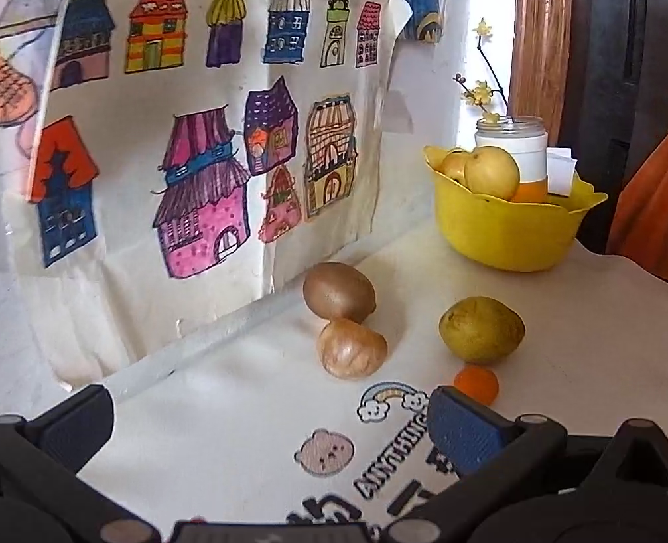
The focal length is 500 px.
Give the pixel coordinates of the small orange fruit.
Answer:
(478,383)

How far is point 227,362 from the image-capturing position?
1.207 feet

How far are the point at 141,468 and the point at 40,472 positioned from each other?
8.87 inches

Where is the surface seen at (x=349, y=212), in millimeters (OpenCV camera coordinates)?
(15, -57, 481)

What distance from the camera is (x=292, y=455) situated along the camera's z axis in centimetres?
29.8

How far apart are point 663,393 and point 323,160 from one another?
14.66 inches

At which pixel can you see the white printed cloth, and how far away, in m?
[598, 315], 0.469 m

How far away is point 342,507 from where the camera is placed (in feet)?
0.87

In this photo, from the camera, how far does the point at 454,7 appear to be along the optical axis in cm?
54.5

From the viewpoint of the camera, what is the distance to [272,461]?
0.29m

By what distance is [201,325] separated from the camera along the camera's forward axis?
341 mm

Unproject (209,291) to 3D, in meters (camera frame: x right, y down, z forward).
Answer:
(-0.089, 0.014, 0.347)

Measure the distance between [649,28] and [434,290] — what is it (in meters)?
0.60

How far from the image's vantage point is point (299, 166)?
389 millimetres

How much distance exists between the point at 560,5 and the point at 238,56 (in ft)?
1.51

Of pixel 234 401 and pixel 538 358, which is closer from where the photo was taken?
pixel 234 401

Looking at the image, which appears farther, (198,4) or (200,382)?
(200,382)

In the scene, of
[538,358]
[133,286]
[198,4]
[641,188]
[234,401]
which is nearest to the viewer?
[198,4]

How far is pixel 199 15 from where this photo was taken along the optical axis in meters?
0.26
